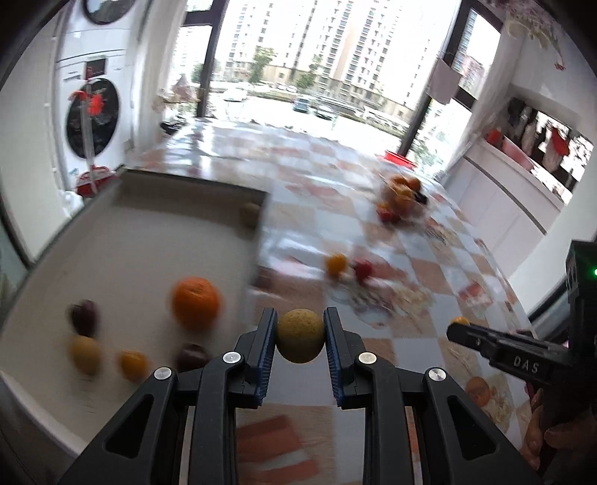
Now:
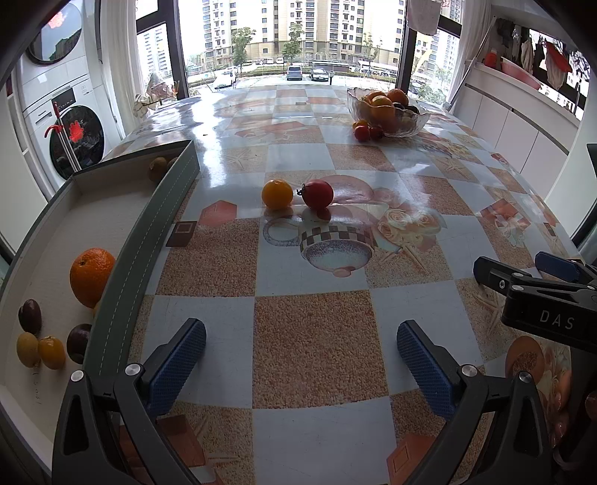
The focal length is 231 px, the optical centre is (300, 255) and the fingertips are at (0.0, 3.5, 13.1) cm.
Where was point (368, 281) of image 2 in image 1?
[391, 333]
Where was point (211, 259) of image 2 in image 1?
[293, 304]
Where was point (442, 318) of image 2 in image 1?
[429, 360]
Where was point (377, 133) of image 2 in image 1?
[396, 218]
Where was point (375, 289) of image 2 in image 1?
[395, 339]
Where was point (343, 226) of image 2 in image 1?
[376, 295]
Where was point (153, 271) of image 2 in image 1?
[246, 304]
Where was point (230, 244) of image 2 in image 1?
[305, 295]
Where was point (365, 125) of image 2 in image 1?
[388, 209]
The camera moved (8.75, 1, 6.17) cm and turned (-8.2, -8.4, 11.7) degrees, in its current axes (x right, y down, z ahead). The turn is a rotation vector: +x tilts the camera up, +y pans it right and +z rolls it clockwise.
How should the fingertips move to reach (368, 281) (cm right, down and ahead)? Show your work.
Same point in image 1: (391, 333)
Lens distortion: too large to triangulate
Depth by eye: about 13.5 cm
Right of the camera = (x - centre x) * depth / focal length = (368 - 300) * 13.5 / 231 = 4.0 cm
Down from the camera = (y - centre y) * depth / focal length = (281 - 255) * 13.5 / 231 = 1.5 cm
Offset = (right, down, depth) - fingertips = (4.0, 1.5, 13.5) - (0.0, 3.5, 13.1) = (4.0, -2.0, 0.4) cm
Between the fingers? maybe
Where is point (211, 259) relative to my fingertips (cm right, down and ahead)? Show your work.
Same point in image 1: (293, 304)
Lens distortion: small
With the camera's turn undone = (293, 304) rotated by (8.2, 8.4, -11.7) degrees = (333, 268)
Disparity in x = 333 - 211 = 122 px
Pixels from centre = 333 - 300 = 33 px
Depth = (focal length * move right - pixels from centre * move ahead) / disparity = (231 * 8.75 - 33 * 6.17) / 122 = (2021.25 - 203.61) / 122 = 1817.64 / 122 = 14.9 cm
Right of the camera: about -6.1 cm
Down from the camera: about 0.3 cm
Offset = (right, down, depth) - fingertips = (-6.1, 0.3, 14.9) - (0.0, 3.5, 13.1) = (-6.1, -3.2, 1.8) cm
Between the fingers? no
